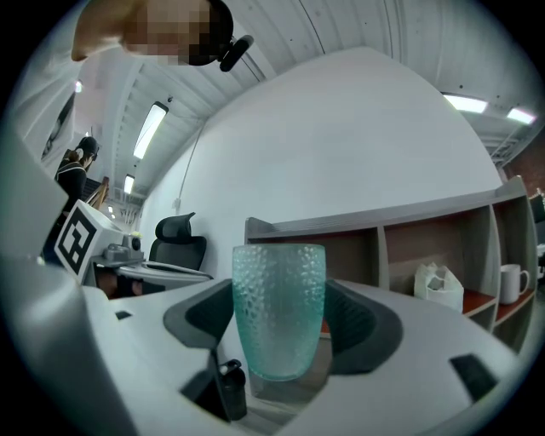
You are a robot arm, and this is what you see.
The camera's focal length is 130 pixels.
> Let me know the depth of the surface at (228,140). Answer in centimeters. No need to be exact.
82 cm.
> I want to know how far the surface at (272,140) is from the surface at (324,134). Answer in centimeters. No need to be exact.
26 cm.
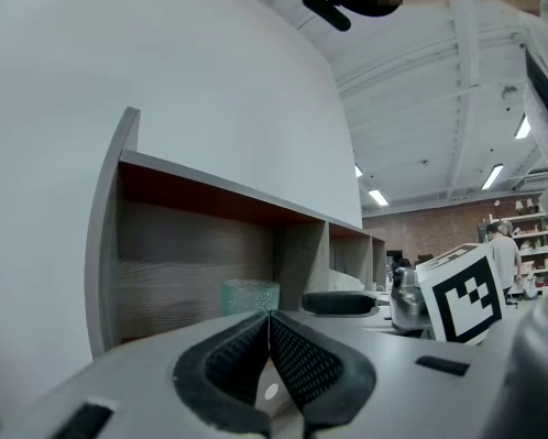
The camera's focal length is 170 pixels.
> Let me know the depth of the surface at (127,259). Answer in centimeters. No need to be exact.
18 cm.
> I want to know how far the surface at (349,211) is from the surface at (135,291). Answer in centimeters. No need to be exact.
80 cm.
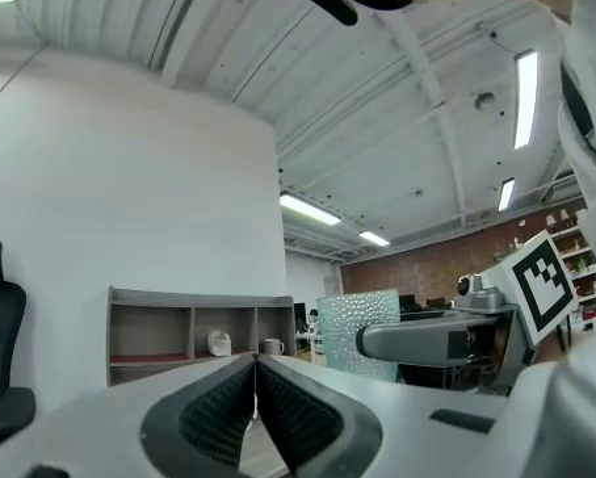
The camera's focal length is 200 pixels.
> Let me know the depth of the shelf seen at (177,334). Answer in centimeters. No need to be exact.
68 cm.
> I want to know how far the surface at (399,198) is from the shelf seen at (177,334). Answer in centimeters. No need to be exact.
371 cm.
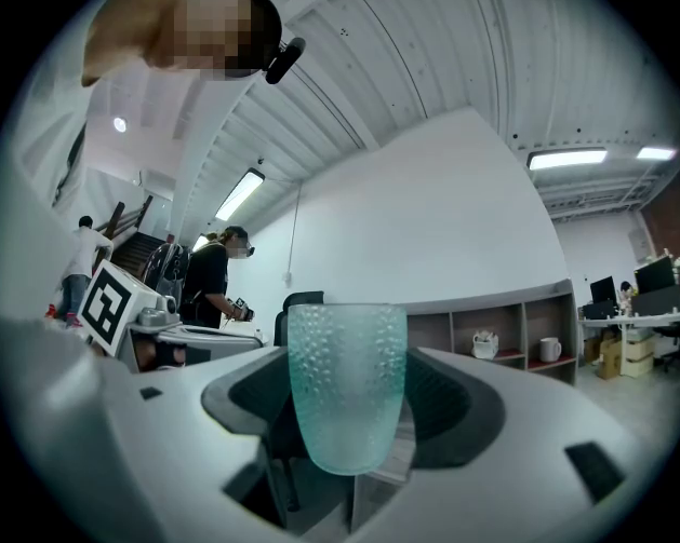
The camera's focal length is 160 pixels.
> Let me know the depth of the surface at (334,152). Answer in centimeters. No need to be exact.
155 cm.
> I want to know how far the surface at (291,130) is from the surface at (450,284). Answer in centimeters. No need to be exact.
188 cm.
